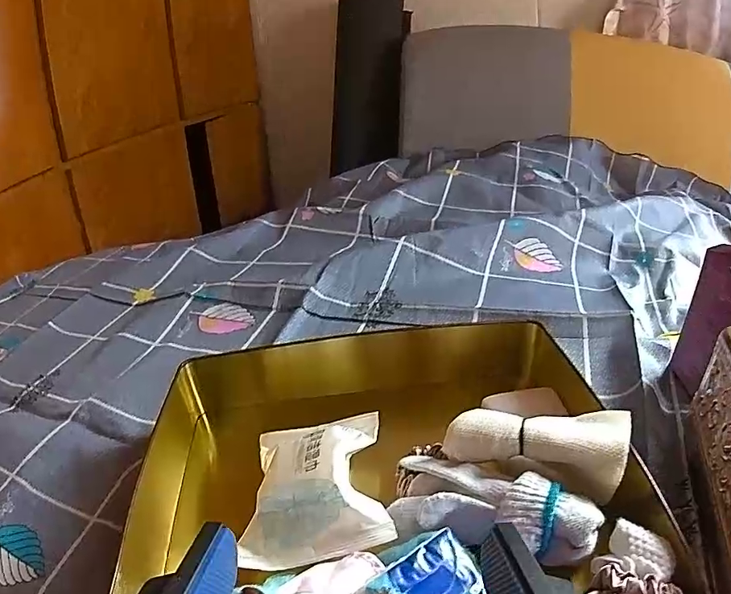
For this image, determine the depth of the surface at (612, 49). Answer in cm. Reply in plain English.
Along the camera's viewing axis, the surface at (612, 49) is 90.0 cm out.

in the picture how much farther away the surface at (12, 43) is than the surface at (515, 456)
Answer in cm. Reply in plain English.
Depth-wise, the surface at (12, 43) exceeds the surface at (515, 456) by 37.4 cm.

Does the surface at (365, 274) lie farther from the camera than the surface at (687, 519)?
Yes.

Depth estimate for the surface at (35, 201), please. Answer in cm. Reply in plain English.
Measured from the camera, the surface at (35, 201) is 75.2 cm away.

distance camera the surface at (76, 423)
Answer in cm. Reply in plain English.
The camera sees the surface at (76, 423) at a depth of 37.2 cm.

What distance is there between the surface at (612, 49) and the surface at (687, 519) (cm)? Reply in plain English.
The real-world distance between the surface at (612, 49) and the surface at (687, 519) is approximately 101.5 cm.

